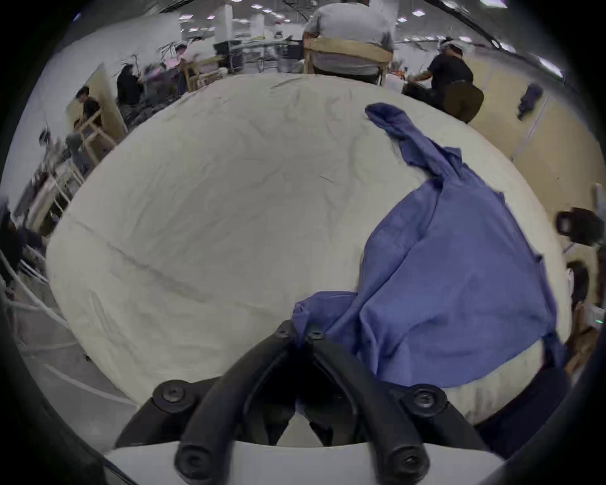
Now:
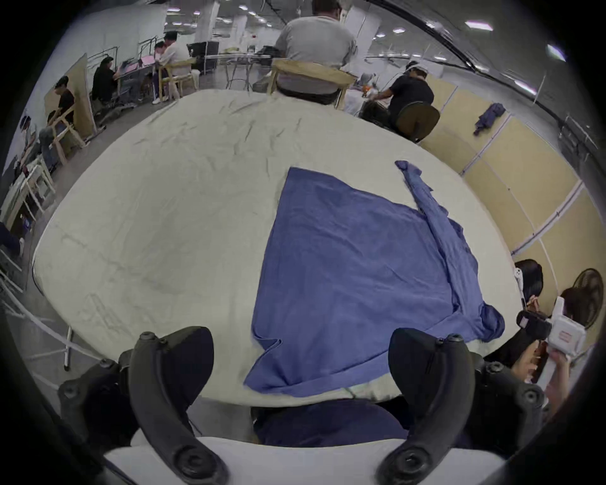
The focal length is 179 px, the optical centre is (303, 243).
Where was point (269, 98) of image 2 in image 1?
[310, 75]
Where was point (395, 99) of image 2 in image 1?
[436, 79]
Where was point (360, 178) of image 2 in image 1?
hidden
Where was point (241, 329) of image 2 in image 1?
hidden
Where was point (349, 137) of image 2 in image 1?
[407, 109]
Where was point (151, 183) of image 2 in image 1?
[178, 154]
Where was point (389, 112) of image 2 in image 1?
[432, 93]
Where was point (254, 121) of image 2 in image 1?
[300, 92]
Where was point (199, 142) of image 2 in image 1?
[238, 110]
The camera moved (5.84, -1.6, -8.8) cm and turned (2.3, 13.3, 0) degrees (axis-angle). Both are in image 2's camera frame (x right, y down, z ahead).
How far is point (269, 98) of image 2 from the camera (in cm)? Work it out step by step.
Same point in image 1: (310, 75)
Lens distortion: too large to triangulate
Estimated depth ≈ 68.4 cm
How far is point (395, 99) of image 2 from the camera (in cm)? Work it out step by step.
Same point in image 1: (436, 79)
Lens distortion: too large to triangulate
Estimated depth ≈ 117.6 cm
